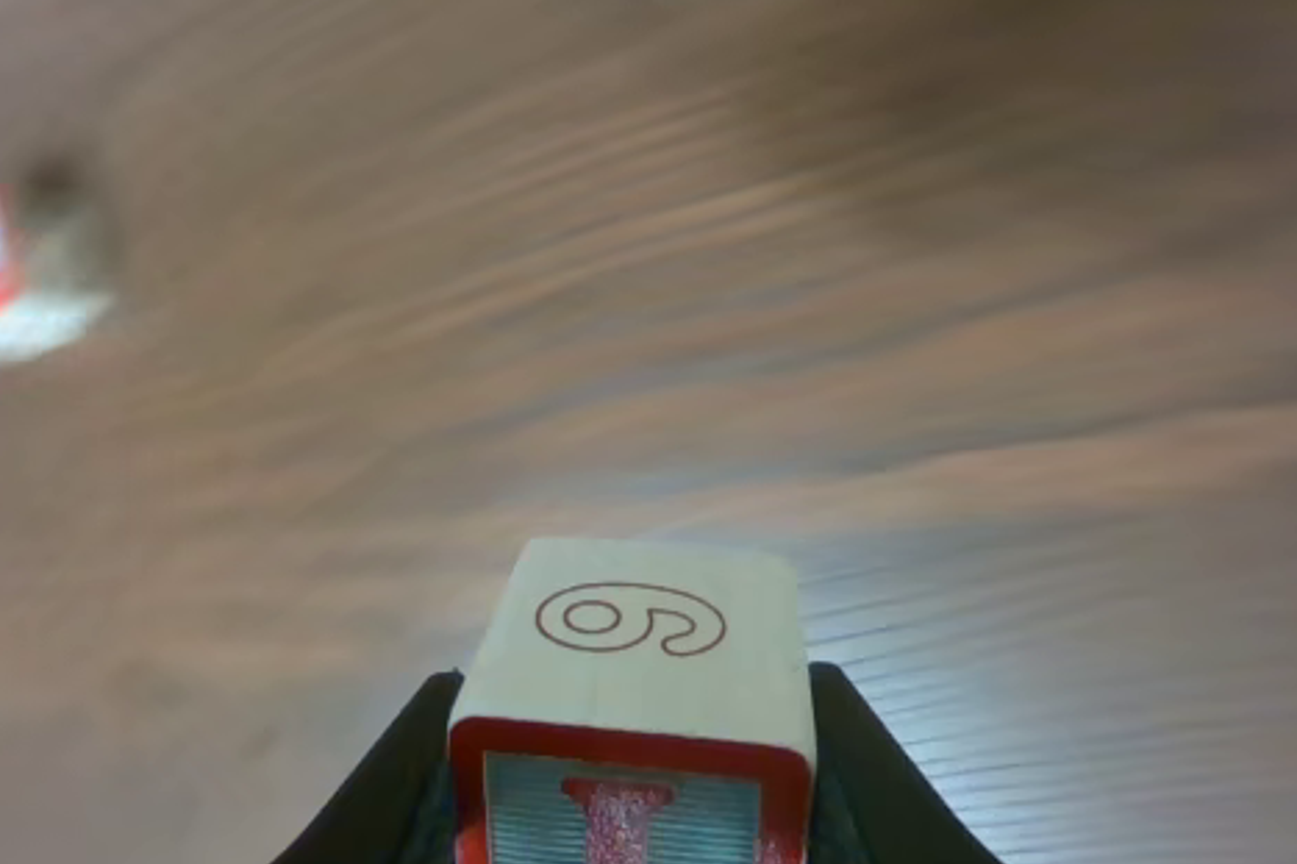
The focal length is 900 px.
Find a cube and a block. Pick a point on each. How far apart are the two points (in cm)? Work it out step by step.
Cube: pixel (4, 276), depth ≈ 22.4 cm
Block: pixel (634, 732), depth ≈ 6.9 cm
Offset across the image ≈ 16.5 cm
Depth offset = 22.4 - 6.9 = 15.5 cm
Straight-line distance = √(offset across the image² + depth offset²) = √(16.5² + 15.5²) = 22.6 cm
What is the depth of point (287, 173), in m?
0.232
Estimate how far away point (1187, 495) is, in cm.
17.9
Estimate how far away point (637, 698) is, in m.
0.073
